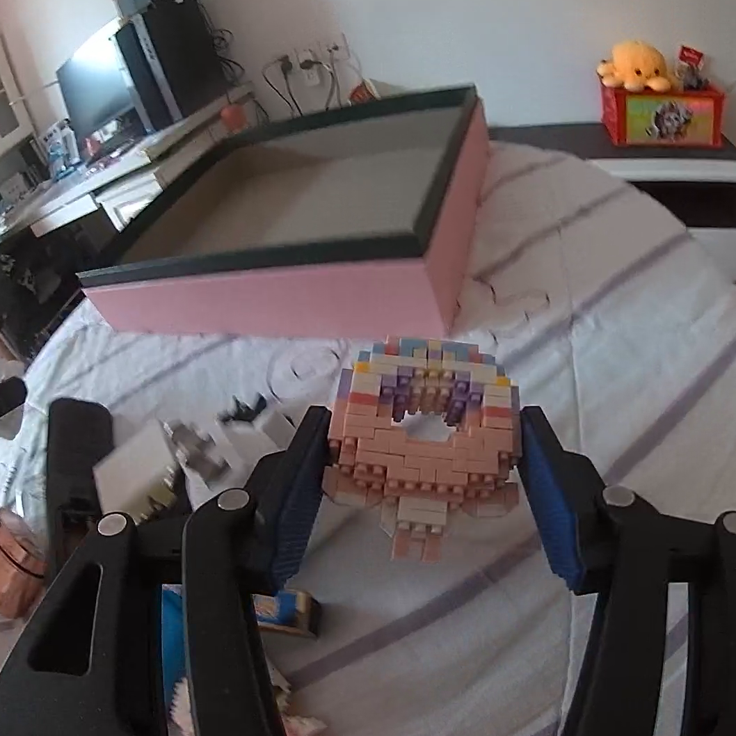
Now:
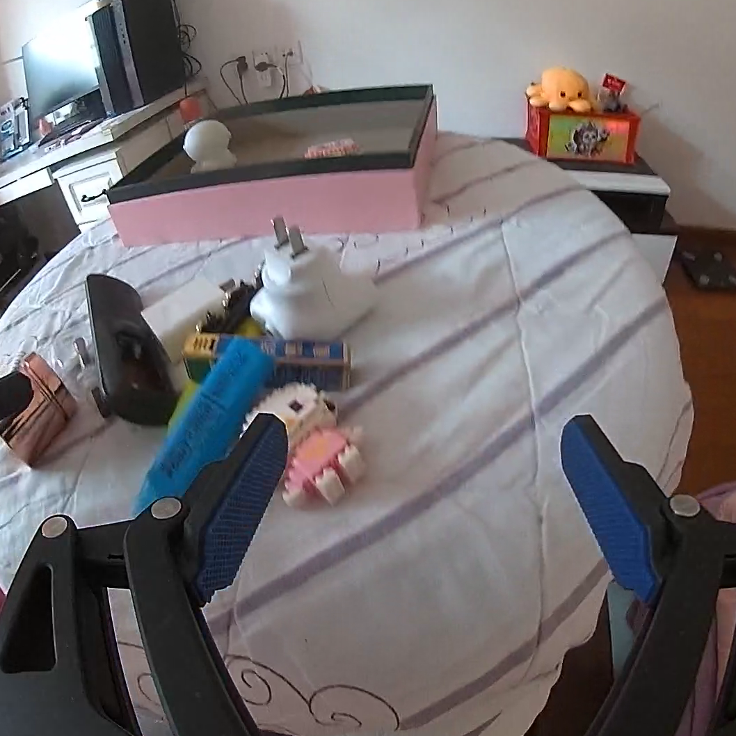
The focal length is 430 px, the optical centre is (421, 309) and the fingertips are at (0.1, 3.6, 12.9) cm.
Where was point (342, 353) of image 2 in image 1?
[297, 604]
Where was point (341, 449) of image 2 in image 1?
out of view
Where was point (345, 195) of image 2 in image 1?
[338, 293]
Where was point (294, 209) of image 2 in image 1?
[279, 307]
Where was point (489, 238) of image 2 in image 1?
[554, 363]
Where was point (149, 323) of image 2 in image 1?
[100, 489]
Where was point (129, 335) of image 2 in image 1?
[80, 507]
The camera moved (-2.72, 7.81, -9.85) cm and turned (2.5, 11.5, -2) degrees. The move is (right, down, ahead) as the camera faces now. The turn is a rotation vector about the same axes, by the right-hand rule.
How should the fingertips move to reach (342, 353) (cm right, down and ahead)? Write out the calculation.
In image 1: (297, 604)
Lens distortion: too large to triangulate
Depth ≈ 19.0 cm
Right of the camera = (x - centre x) × depth / focal length = (342 - 421) × 19.0 / 430 = -3.5 cm
Down from the camera = (y - centre y) × depth / focal length = (353 - 309) × 19.0 / 430 = 1.9 cm
From the fingertips = (right, down, depth) - fingertips = (-3.5, 1.9, 19.0) - (0.1, 3.6, 12.9) = (-3.6, -1.7, 6.1) cm
Would closing now pinch that exact spot? no
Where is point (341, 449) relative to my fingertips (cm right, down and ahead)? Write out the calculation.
In image 1: out of view, so can't triangulate
Depth ≈ 14.9 cm
Right of the camera ≈ -2.9 cm
Down from the camera ≈ 5.1 cm
From the fingertips = (right, down, depth) - fingertips = (-2.9, 5.1, 14.9) - (0.1, 3.6, 12.9) = (-3.0, 1.5, 2.0) cm
Would closing now pinch that exact spot? no
